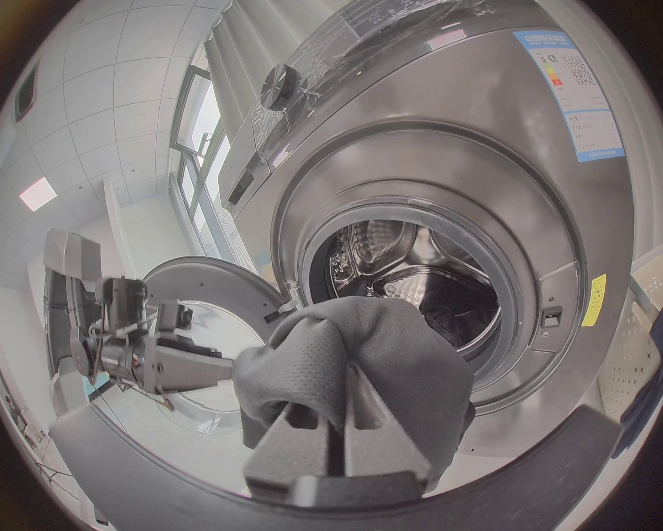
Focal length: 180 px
If I'm looking through this camera, how far away is the surface at (406, 177) (mm)?
Roughly 145 mm.
If I'm looking through this camera, how far away is the surface at (460, 166) (mm)?
Roughly 111 mm.
If I'm looking through this camera, how far away is the surface at (192, 165) (mm)?
Roughly 2022 mm.
If I'm looking through this camera, how far away is the surface at (395, 116) (mm)?
Roughly 117 mm.
If I'm looking through this camera, how far away is the surface at (200, 224) (mm)?
Roughly 2632 mm.
